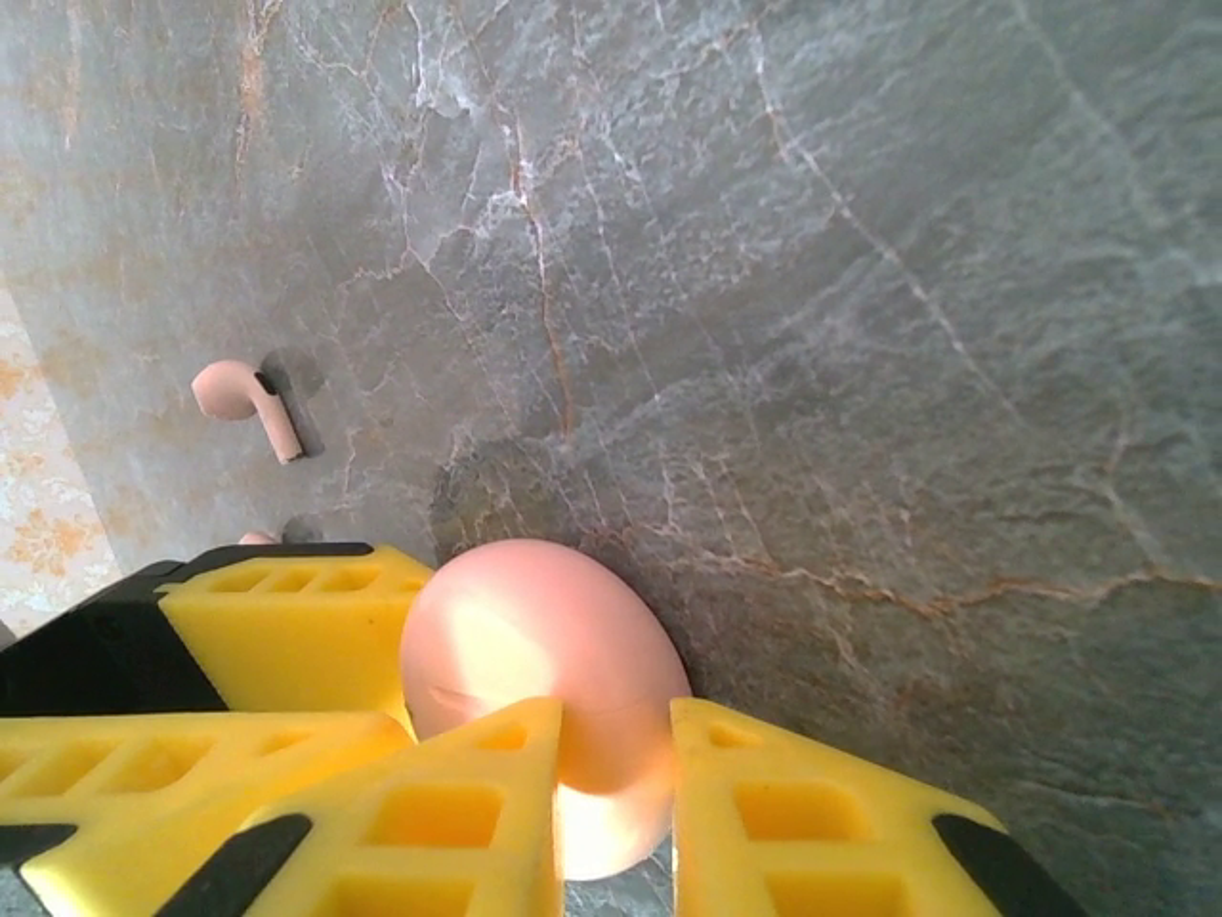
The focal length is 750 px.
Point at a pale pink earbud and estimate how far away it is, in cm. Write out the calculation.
Position in the image: (231, 390)
Edges: (201, 373), (295, 433)
Apparent size = √((295 − 201)² + (433 − 373)²) = 112 px
Actual size ≈ 2.7 cm
Depth = focal length × actual size ÷ apparent size = 750 × 2.7 ÷ 112 = 18.1 cm
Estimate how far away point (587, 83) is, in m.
0.08
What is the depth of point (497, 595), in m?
0.10
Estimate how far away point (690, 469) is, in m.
0.09
